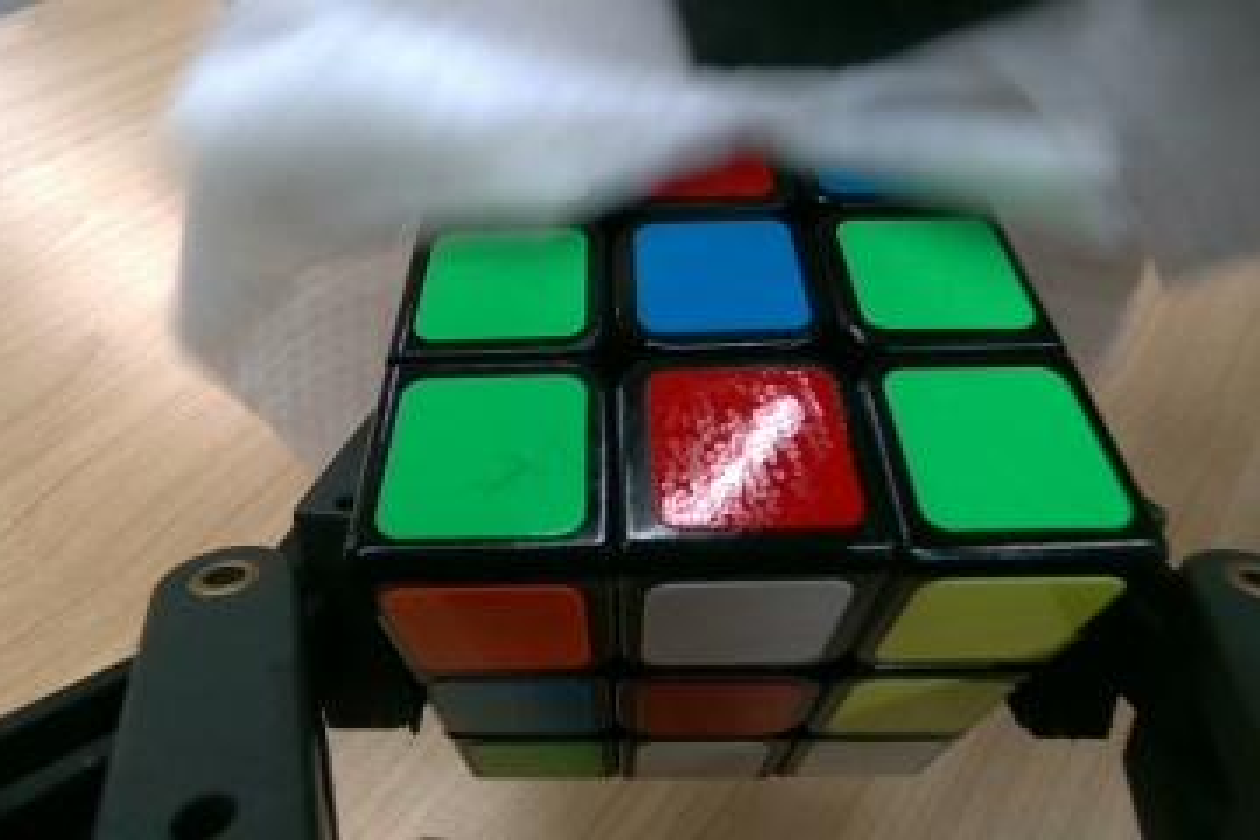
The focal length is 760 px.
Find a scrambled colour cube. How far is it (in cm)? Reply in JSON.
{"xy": [715, 474], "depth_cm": 6.3}
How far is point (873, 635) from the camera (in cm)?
6.7
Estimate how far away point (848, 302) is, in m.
0.073
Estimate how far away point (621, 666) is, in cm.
7.2
